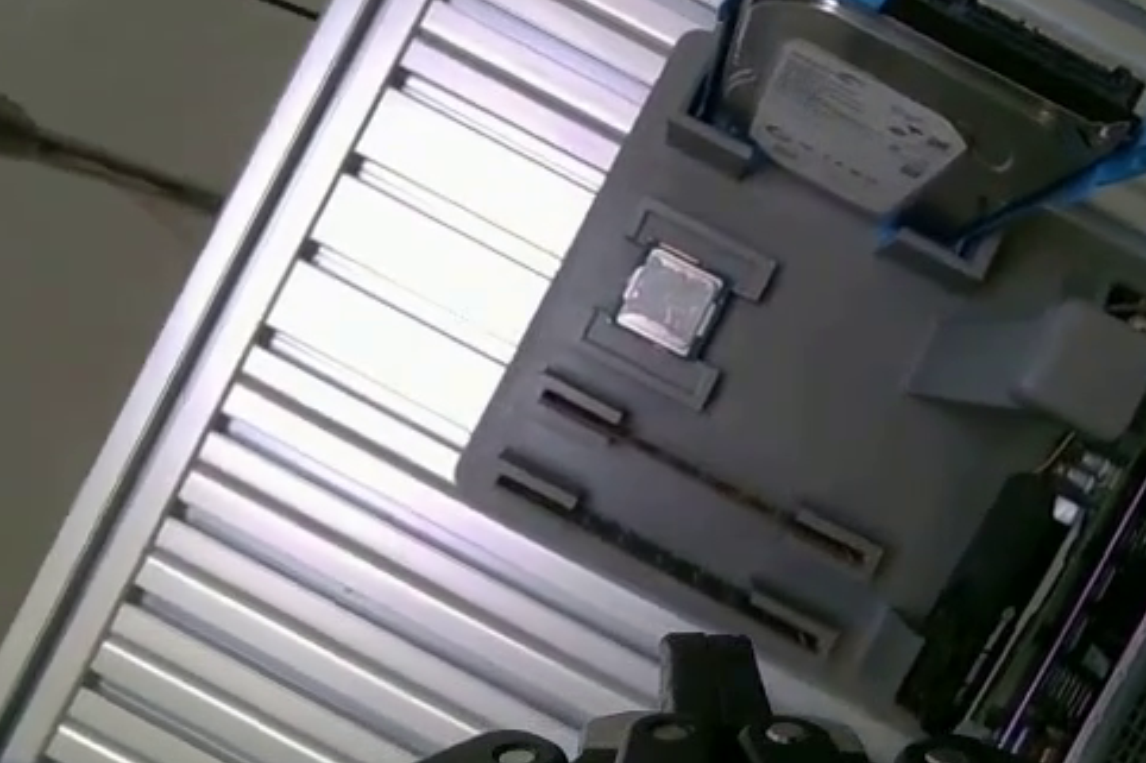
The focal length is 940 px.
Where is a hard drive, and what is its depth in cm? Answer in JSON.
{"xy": [876, 129], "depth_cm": 27.9}
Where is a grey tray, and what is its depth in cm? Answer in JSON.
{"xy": [833, 424], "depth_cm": 36.8}
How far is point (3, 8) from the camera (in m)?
1.148
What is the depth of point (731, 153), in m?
0.336
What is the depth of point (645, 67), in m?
0.376
